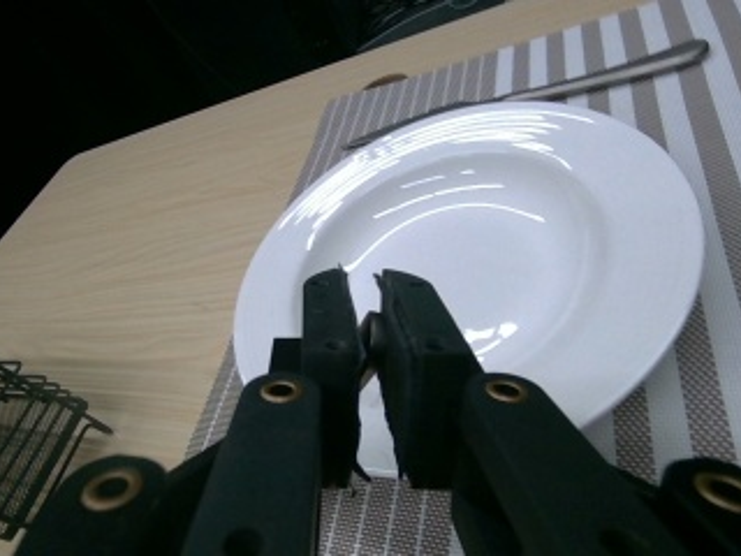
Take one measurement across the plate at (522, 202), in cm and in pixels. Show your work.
Real size ≈ 21.2 cm
Edge pixels: (273, 225), (698, 282)
Apparent size = √((698 − 273)² + (282 − 225)²) = 429 px
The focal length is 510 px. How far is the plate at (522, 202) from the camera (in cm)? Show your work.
Distance = focal length × real size ÷ apparent size = 510 × 21.2 ÷ 429 = 25.2 cm
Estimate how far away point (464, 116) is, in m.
0.288
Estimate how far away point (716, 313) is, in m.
0.194
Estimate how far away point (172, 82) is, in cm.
165.2
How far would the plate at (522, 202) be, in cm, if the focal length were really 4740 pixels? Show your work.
Distance = focal length × real size ÷ apparent size = 4740 × 21.2 ÷ 429 = 234.2 cm
